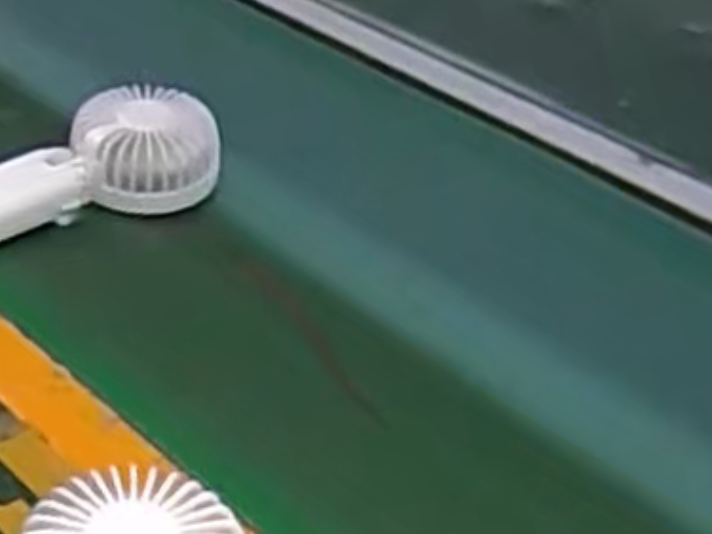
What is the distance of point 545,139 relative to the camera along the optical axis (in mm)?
910

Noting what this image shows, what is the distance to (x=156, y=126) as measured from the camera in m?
0.779

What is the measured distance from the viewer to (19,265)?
0.724m

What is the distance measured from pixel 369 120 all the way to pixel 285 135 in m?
0.058

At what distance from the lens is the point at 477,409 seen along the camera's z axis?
67.1 cm

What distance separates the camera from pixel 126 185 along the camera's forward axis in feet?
2.509

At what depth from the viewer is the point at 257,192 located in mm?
940

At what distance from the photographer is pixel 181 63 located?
1047 millimetres

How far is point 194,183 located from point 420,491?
0.776ft

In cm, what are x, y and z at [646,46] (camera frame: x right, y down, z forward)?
(22.3, -17.5, 112.6)

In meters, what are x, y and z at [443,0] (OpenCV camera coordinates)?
(0.069, -0.218, 1.134)

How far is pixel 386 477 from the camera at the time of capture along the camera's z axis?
2.122ft

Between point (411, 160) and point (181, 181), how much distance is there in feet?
0.654

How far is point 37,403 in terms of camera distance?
607 mm

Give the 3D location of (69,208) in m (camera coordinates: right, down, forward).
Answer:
(-0.160, -0.033, 0.747)
